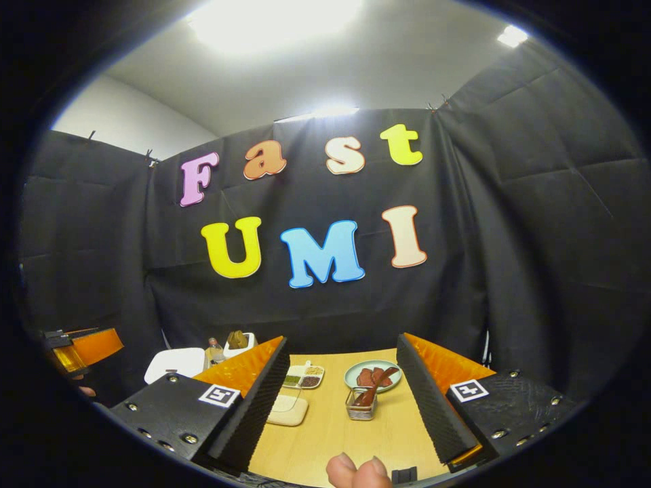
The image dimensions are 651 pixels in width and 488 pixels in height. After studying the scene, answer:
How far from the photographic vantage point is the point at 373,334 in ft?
2.987

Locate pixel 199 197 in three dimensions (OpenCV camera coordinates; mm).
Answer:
(-663, -277, 985)

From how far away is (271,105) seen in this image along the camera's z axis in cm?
216.8

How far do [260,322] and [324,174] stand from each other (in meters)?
0.854

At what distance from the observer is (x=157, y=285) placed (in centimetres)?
95.9

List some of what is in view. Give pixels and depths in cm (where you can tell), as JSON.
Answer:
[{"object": "counter", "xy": [338, 434]}, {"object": "chopstick holder", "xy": [361, 406], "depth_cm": 40.0}]

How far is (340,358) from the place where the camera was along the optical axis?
0.777m

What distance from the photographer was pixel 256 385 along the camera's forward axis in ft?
0.254

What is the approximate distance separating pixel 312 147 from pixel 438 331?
46.24 inches

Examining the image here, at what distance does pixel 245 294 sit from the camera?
0.965 metres

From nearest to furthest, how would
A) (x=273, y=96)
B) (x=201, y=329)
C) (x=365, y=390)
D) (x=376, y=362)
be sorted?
(x=365, y=390) < (x=376, y=362) < (x=201, y=329) < (x=273, y=96)

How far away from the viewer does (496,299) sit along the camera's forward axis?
2.073 feet

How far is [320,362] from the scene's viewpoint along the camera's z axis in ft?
2.513

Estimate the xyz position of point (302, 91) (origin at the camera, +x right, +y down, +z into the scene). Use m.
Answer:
(-0.313, -2.027, 1.952)

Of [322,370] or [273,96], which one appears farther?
[273,96]

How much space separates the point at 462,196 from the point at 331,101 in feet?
7.575

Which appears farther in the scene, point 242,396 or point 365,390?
point 365,390

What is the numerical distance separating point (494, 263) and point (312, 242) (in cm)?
77.9
